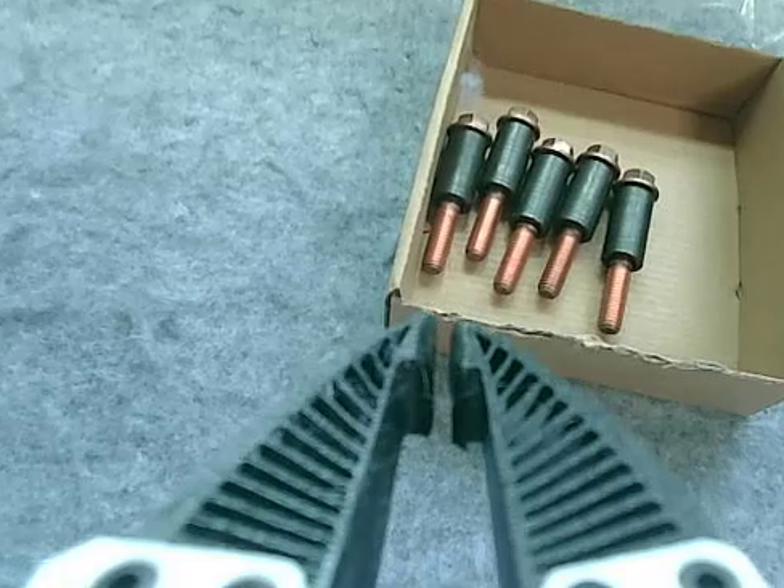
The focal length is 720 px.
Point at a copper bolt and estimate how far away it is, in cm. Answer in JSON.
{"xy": [524, 235], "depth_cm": 30.3}
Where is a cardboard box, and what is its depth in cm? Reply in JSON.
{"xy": [699, 113], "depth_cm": 36.3}
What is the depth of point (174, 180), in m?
0.30
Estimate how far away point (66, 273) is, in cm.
27.9
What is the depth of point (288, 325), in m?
0.28
